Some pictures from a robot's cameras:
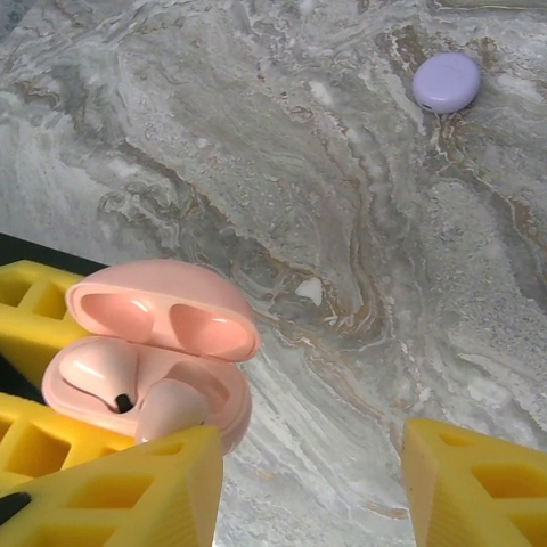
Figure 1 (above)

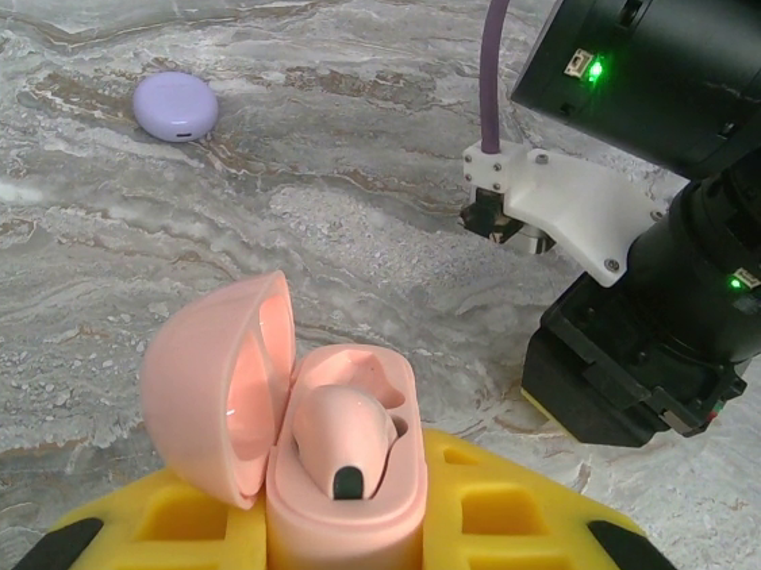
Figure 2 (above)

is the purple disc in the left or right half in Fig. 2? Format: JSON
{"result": "left"}
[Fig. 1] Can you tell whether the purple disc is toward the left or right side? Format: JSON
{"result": "right"}
